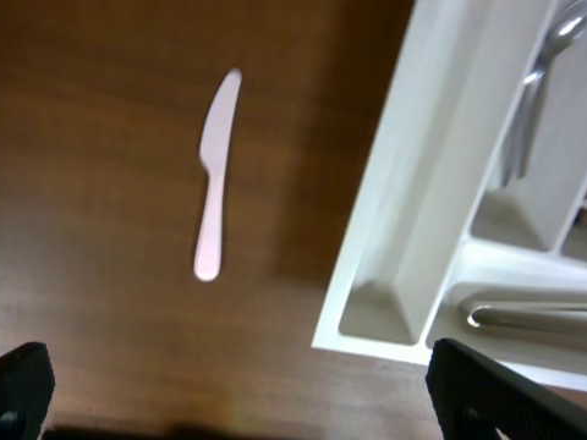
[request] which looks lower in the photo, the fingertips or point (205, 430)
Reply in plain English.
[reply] In the photo, point (205, 430) appears lower than the fingertips.
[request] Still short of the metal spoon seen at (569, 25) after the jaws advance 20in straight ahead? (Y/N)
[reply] N
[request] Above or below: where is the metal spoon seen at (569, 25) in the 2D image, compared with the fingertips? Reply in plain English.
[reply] The metal spoon seen at (569, 25) appears above the fingertips in the 2D image.
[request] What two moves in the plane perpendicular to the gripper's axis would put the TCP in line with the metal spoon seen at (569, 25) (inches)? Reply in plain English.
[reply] To center the metal spoon seen at (569, 25) on the tool axis, the gripper moves 9.9in to the right and 2.9in up.
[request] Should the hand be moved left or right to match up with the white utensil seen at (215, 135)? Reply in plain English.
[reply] With the gripper as reference, the white utensil seen at (215, 135) sits to the left.
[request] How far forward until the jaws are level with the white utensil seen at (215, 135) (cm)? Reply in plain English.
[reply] The fingertips would draw even with the white utensil seen at (215, 135) after a forward move of 24.7cm.
